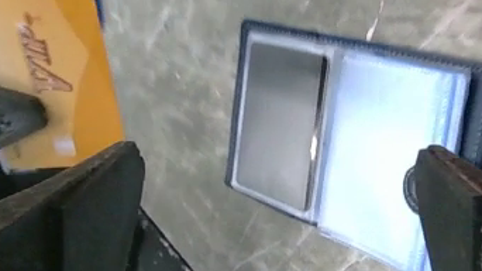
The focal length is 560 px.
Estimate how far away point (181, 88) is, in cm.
39.7
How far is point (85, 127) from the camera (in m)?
0.23
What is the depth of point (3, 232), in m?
0.08
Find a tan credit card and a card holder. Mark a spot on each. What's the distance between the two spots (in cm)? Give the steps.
Tan credit card: at (27, 16), depth ≈ 21.0 cm
Card holder: at (334, 112), depth ≈ 29.4 cm
Gap across the image ≈ 12.9 cm
Depth gap = 29.4 - 21.0 = 8.4 cm
Distance = √(gap across the image² + depth gap²) = √(12.9² + 8.4²) = 15.4 cm
